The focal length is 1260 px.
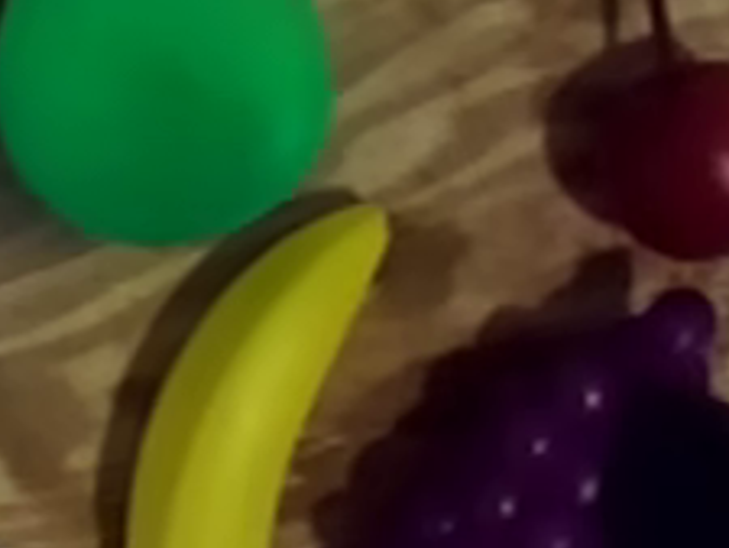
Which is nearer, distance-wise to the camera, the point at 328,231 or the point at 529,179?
the point at 328,231

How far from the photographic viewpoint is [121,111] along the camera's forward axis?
0.785 ft

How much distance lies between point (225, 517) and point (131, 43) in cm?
11.4

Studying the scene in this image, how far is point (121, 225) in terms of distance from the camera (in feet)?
0.84

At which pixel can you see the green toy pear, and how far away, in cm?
[153,43], 23.5 cm

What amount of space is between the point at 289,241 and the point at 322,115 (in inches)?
2.03

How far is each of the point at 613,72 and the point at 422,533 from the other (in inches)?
5.07

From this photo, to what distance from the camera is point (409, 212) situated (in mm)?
321

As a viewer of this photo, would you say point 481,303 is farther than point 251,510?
Yes

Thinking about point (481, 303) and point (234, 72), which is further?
point (481, 303)

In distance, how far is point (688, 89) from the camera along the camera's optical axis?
29.9 centimetres

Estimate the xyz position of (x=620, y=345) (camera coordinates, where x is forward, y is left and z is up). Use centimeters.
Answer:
(31.4, -6.5, -1.8)

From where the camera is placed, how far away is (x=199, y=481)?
285 millimetres

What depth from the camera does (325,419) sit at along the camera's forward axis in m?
0.33

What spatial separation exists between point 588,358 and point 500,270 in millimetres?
36

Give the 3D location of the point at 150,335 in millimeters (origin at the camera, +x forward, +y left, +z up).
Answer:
(308, 53, -15)

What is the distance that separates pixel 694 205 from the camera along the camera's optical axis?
0.982ft

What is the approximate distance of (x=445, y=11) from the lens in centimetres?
30.8
